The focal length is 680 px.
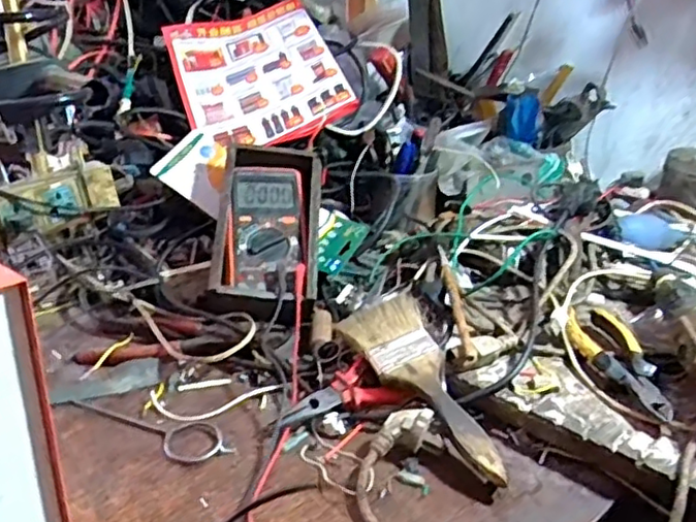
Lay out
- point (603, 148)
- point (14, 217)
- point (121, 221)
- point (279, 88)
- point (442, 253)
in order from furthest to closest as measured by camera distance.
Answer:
1. point (603, 148)
2. point (279, 88)
3. point (121, 221)
4. point (442, 253)
5. point (14, 217)

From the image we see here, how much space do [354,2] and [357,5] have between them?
1.4 cm

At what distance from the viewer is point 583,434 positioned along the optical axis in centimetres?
52.7

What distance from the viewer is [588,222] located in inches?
32.46

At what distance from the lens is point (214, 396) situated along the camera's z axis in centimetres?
61.2

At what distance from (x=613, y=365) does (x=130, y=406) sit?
41.2 cm

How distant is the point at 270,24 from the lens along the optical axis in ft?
3.375

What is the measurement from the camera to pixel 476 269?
0.755 meters

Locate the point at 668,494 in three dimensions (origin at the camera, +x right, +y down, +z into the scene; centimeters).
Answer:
(23.2, 16.9, 49.2)

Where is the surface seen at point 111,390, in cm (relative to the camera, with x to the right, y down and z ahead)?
(-21.1, 11.5, 60.7)

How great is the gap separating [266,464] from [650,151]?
86.8 centimetres

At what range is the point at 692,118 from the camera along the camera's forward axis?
3.842 feet

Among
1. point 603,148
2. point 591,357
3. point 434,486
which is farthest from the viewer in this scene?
point 603,148

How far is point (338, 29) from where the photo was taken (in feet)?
3.665

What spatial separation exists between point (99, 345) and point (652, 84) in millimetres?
962

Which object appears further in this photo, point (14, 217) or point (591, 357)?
point (14, 217)

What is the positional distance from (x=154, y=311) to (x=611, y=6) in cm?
79.4

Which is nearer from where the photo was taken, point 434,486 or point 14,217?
point 434,486

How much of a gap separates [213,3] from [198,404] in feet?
2.676

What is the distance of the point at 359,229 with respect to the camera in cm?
80.1

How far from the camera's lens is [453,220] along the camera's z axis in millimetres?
788

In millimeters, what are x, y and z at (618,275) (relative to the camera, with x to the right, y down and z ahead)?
(292, 16, 735)

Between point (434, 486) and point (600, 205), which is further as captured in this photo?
point (600, 205)
